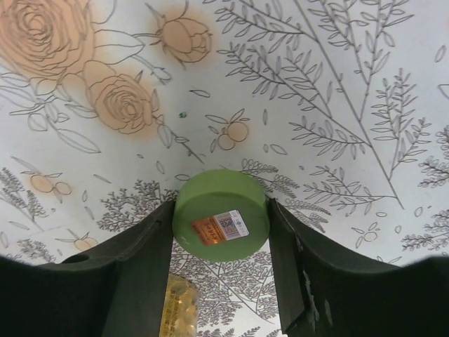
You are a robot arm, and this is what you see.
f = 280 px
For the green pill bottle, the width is 44 millimetres.
